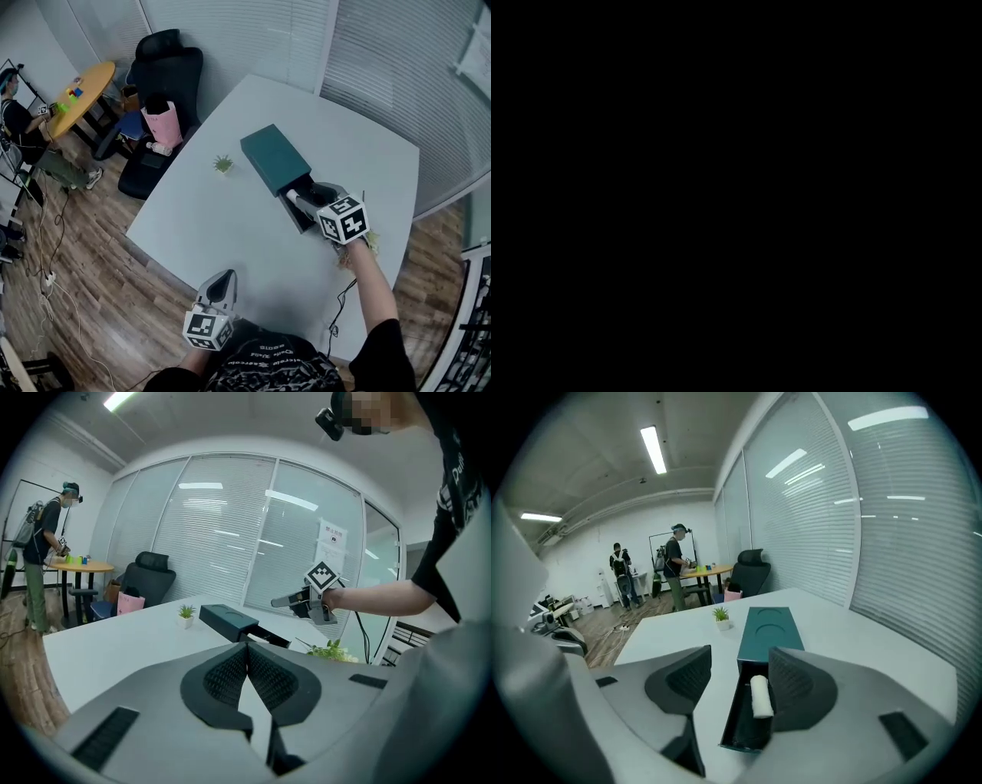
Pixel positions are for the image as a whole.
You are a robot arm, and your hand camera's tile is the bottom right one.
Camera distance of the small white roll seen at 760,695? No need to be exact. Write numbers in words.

seventeen centimetres

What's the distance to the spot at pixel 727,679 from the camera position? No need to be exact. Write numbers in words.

twenty-four centimetres

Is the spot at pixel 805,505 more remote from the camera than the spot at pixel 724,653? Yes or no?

yes

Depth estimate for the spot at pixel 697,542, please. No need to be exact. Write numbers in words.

three hundred thirty-four centimetres

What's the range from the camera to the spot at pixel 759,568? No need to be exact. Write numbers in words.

one hundred nine centimetres

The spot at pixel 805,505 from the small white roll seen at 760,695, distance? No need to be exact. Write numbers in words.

ninety-two centimetres

